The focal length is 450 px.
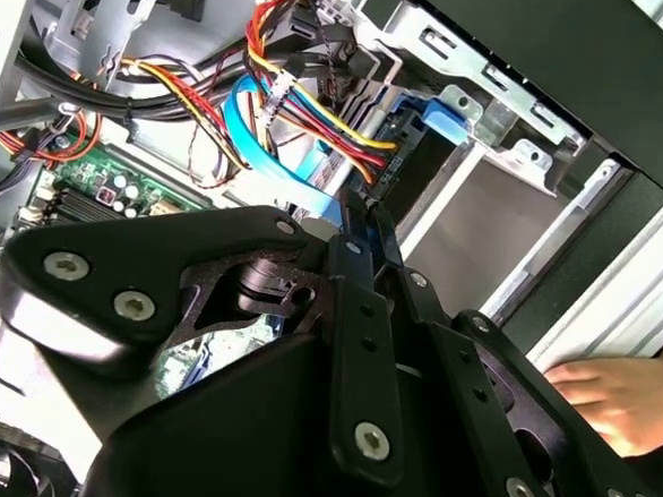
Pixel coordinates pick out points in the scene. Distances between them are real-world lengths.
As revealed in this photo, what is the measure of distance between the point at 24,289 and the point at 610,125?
17.5cm

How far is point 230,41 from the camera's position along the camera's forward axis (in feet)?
0.962

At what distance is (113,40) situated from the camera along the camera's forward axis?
0.236 metres

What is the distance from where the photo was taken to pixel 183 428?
0.061m

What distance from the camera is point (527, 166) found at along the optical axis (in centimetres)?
17.6

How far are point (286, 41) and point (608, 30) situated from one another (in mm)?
148

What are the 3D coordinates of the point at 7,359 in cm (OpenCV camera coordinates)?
(-5.2, 1.8, 7.0)

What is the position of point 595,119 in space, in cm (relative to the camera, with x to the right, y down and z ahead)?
(9.1, -4.4, 15.3)

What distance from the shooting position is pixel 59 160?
0.299 m

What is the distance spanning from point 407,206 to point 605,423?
0.325 m

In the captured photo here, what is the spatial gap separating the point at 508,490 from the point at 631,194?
14.2cm

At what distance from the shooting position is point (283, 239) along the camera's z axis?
0.353ft

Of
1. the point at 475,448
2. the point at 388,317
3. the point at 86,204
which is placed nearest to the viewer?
the point at 475,448

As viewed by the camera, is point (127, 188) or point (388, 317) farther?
point (127, 188)

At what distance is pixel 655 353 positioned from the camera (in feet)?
1.378

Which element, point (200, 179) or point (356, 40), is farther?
point (200, 179)

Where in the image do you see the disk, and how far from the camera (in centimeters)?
[429, 119], 16.1 centimeters

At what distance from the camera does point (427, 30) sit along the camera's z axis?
0.472ft
